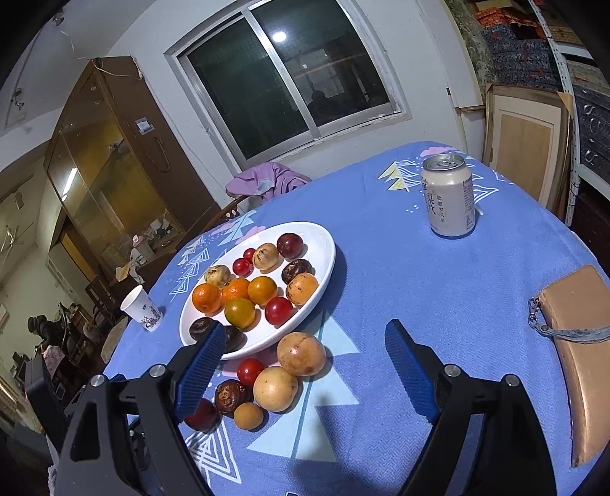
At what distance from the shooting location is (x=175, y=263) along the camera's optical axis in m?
0.651

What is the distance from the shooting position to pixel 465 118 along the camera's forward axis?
0.952 metres

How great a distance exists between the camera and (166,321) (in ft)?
1.355

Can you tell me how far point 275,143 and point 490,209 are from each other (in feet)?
4.716

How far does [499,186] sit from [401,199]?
0.572 feet

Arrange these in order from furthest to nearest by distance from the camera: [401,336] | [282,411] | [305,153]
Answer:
[305,153]
[282,411]
[401,336]

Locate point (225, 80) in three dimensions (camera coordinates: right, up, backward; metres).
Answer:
(-0.533, 1.182, -1.139)

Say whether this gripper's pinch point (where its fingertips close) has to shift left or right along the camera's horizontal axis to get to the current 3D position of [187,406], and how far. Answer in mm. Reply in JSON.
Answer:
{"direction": "left", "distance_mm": 44}

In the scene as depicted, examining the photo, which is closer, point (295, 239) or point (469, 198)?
point (469, 198)

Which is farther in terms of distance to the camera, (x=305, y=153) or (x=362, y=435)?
(x=305, y=153)

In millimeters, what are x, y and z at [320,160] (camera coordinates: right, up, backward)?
(80, 597, -1317)

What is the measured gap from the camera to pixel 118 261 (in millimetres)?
1526

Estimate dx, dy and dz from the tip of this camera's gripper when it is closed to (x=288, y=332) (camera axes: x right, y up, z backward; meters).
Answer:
(-0.019, -0.036, -0.099)

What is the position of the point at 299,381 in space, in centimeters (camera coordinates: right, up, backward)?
(-0.6, -11.6, -20.4)

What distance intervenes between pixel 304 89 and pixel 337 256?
1.310 metres

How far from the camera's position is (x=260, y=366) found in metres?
0.216

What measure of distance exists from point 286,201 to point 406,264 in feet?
1.267

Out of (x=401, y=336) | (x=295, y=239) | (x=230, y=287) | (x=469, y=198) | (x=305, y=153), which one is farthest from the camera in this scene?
(x=305, y=153)

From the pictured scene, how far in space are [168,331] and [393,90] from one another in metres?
1.525

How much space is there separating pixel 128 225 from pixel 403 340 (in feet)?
6.073

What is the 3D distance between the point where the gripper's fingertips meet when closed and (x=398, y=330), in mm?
51

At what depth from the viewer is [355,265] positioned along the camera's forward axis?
0.972 feet

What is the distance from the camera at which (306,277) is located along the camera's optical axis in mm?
250

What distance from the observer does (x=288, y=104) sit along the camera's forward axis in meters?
1.228

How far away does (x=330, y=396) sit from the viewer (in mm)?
179

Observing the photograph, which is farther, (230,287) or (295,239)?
(295,239)

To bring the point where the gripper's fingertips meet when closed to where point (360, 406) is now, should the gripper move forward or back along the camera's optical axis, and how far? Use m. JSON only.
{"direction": "forward", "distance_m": 0.031}
